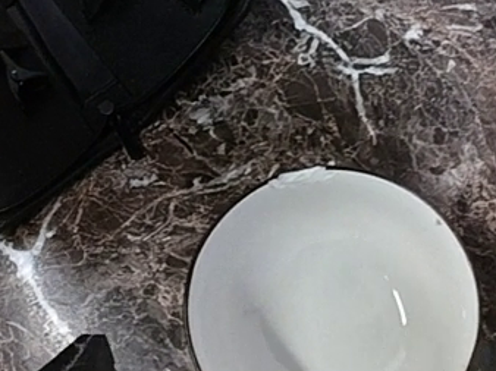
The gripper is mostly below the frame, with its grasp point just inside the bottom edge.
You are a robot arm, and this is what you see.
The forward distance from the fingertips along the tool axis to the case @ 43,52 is 0.219m.
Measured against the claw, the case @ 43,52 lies left.
